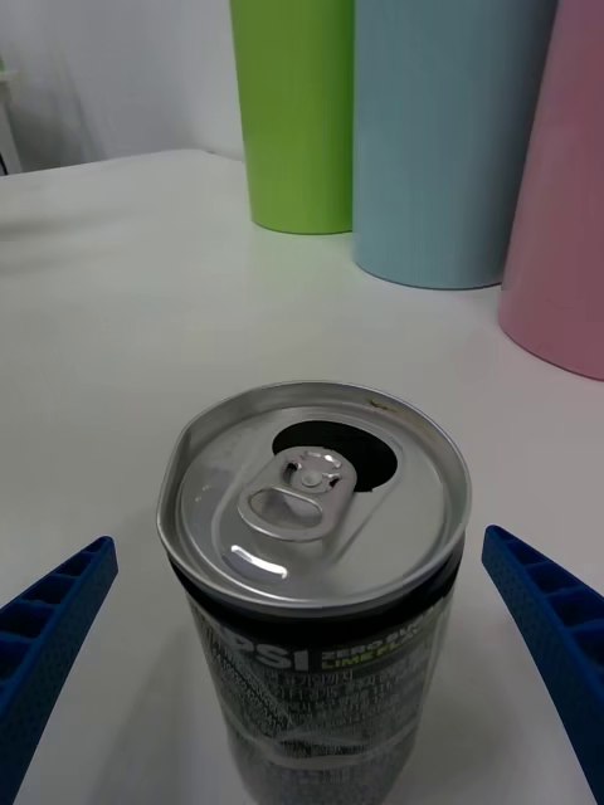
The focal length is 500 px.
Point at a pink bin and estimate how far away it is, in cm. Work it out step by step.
Position in the image: (553, 294)
Opposite edges: (551, 40), (551, 361)
Size in pixels = 361 - 40 = 321 px
Physical size ~ 16.7 cm
Distance = focal length * physical size / size in pixels = 500 * 16.7 / 321 = 26.0 cm
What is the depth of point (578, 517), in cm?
20.3
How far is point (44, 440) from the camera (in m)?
0.253
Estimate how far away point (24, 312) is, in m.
0.377
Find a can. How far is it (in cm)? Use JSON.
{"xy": [317, 569], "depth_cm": 7.1}
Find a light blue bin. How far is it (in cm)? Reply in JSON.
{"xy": [443, 123], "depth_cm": 31.9}
